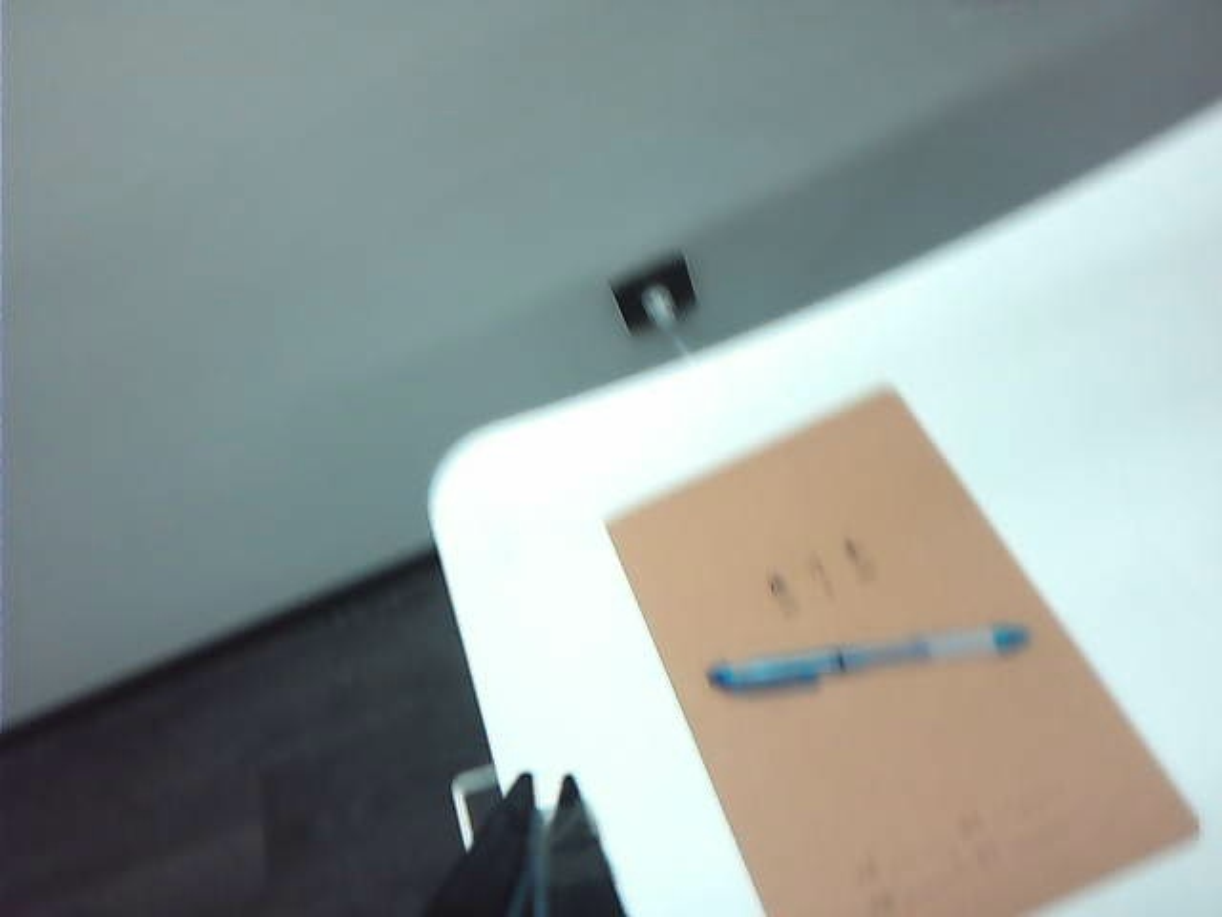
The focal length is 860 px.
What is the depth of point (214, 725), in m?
1.270
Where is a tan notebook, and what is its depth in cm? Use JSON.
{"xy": [982, 784], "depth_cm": 38.4}
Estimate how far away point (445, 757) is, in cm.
116.2
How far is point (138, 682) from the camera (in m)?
1.312
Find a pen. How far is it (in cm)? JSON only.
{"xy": [783, 669], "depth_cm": 42.9}
